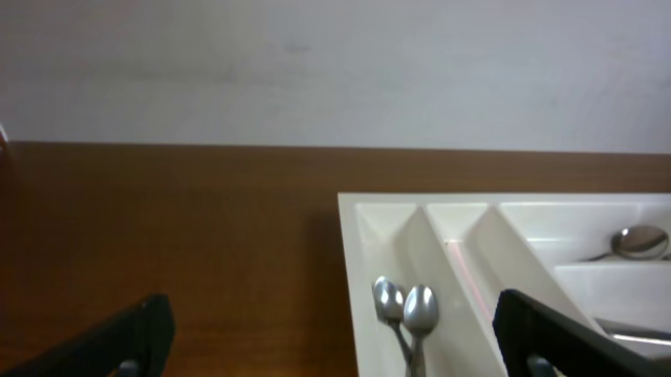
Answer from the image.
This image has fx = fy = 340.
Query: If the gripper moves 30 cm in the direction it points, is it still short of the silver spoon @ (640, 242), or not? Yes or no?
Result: No
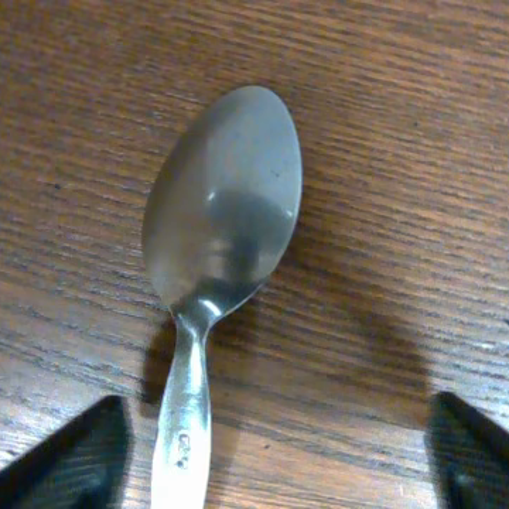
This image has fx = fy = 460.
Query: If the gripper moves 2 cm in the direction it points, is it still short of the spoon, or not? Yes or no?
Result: No
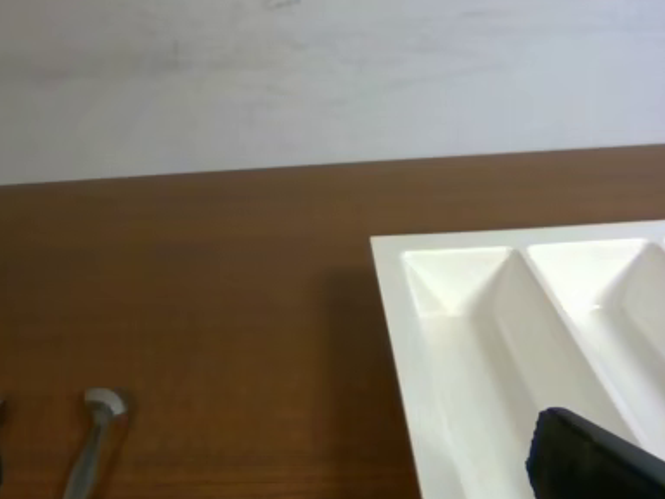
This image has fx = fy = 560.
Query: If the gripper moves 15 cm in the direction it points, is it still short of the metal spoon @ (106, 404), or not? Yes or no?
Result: Yes
